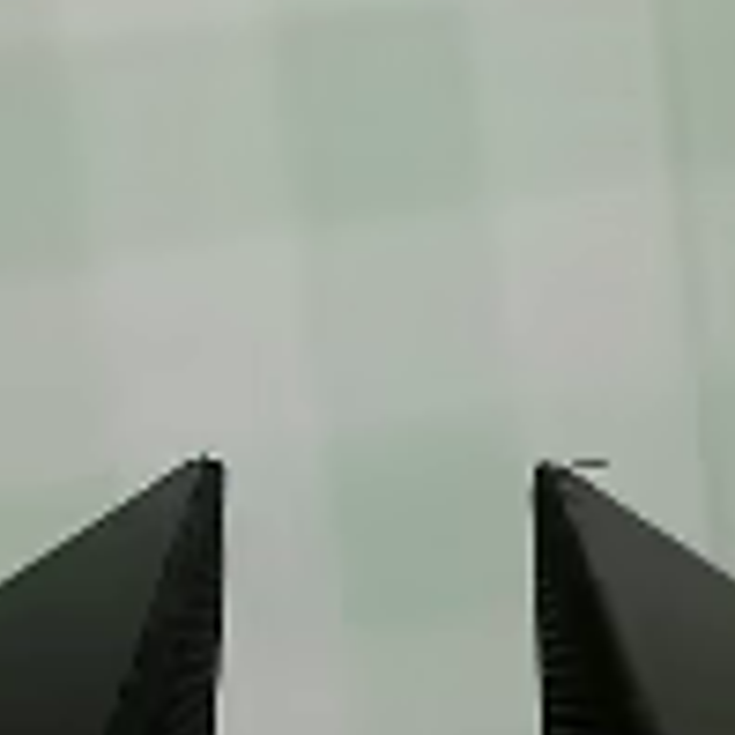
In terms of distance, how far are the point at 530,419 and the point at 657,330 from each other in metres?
0.03

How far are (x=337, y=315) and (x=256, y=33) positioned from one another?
0.179ft

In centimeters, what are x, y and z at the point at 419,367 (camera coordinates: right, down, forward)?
(1.0, 0.0, 34.0)

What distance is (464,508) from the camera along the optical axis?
0.35 metres

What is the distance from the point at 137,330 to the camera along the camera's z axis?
326mm

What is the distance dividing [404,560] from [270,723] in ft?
0.13

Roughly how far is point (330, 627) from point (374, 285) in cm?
6.6

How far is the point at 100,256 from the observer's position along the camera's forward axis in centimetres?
32.2

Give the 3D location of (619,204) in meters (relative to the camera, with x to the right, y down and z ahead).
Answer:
(0.049, -0.032, 0.345)

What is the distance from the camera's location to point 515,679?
354 mm

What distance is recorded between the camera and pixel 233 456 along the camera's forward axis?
0.33m

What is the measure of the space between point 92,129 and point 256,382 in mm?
55

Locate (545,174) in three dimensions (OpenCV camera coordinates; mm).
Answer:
(34, -37, 340)

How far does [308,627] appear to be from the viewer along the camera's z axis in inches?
13.46

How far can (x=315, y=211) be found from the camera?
1.085ft

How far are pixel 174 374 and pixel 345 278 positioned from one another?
0.04m

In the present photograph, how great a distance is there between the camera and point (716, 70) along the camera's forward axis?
1.132ft

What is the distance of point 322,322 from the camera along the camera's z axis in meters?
0.33
